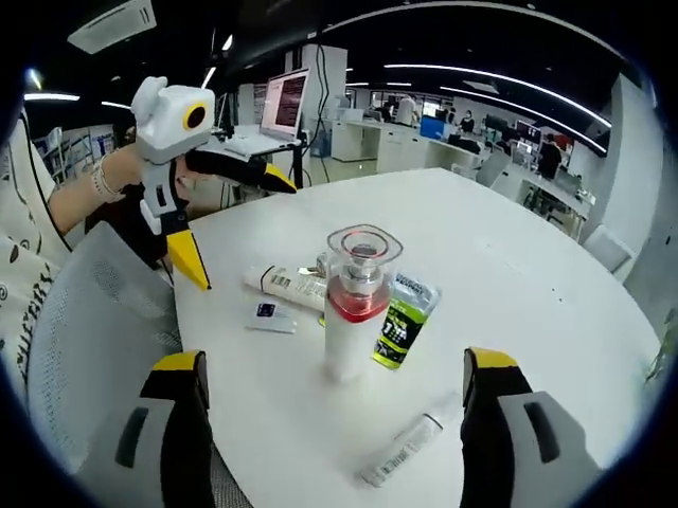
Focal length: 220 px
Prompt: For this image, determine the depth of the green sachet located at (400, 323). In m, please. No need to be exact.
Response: 0.28 metres

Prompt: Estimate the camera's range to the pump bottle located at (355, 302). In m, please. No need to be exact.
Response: 0.14 metres

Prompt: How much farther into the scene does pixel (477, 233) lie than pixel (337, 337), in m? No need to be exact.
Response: 0.32 metres

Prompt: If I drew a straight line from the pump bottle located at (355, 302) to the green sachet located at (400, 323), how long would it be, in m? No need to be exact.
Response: 0.17 metres

